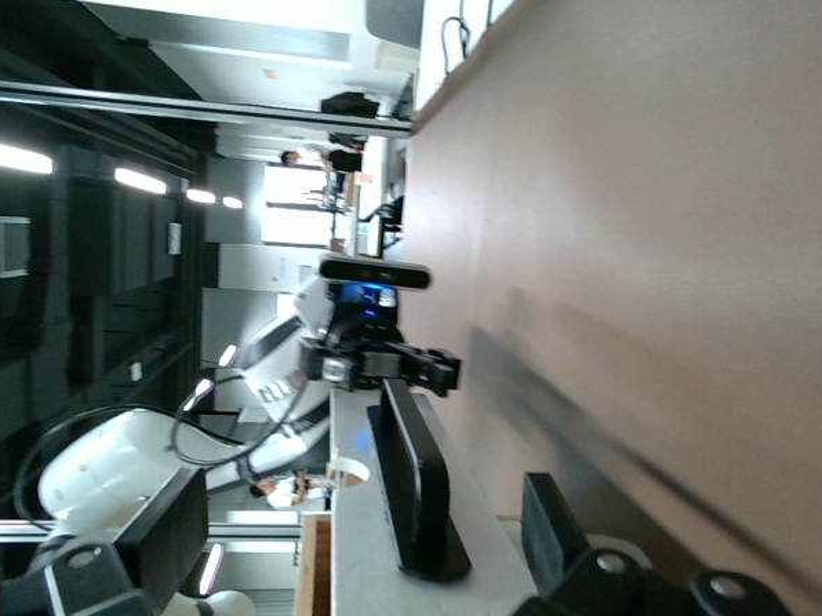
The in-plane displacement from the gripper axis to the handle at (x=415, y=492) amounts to 1.6 centimetres to the right and 3.1 centimetres down.
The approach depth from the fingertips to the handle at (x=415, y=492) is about 5.3 centimetres.
